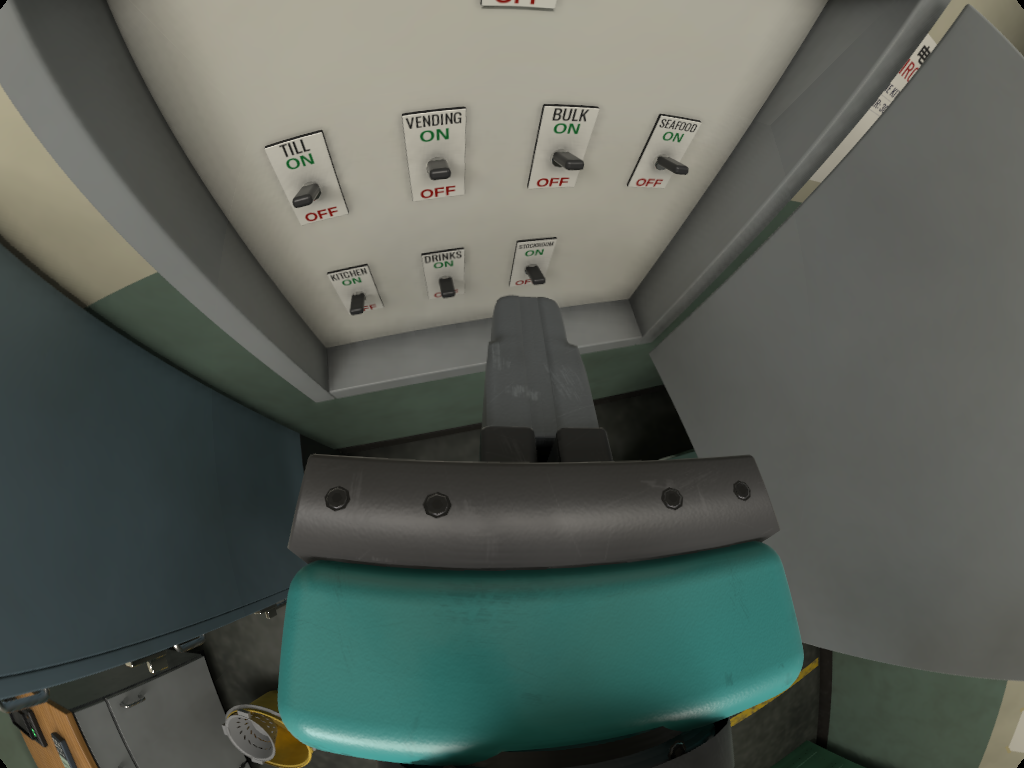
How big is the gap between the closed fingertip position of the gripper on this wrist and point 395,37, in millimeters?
178

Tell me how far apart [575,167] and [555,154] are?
25 millimetres

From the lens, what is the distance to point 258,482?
26.42 inches

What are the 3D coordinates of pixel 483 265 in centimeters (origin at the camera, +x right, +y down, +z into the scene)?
(-2.9, -11.9, 37.0)

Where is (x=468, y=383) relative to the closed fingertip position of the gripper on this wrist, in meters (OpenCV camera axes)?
(-0.108, 0.014, 0.789)

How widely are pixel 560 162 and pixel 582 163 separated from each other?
1.6 centimetres

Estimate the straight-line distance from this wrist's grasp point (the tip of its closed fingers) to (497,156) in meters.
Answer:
0.183

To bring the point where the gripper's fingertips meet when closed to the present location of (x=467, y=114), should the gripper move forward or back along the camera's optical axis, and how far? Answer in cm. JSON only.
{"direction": "forward", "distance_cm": 6.8}

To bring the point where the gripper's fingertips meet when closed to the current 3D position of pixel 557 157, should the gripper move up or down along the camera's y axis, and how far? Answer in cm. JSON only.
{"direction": "up", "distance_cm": 14.4}

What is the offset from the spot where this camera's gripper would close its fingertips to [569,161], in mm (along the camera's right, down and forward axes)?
(35, -133, 92)

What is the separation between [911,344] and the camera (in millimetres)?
163

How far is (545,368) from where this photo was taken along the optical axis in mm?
96

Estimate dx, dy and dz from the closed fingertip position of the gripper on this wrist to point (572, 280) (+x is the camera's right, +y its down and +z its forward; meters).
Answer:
(0.069, -0.108, 0.307)

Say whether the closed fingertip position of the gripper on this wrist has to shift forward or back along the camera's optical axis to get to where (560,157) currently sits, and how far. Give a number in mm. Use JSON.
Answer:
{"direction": "forward", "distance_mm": 100}

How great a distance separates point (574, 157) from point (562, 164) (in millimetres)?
10

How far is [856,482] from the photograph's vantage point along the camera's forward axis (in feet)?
0.777

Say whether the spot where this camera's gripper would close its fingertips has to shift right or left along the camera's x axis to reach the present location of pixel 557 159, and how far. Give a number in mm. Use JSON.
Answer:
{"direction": "right", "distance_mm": 29}

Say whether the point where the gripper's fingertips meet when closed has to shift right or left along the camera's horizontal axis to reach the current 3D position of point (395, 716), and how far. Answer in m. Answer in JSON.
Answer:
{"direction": "left", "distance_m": 0.019}

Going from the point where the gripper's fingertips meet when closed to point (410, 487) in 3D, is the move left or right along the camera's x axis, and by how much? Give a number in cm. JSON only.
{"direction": "left", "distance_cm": 2.0}

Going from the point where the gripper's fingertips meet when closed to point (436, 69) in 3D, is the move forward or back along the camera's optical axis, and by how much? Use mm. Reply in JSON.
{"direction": "forward", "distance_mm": 31}
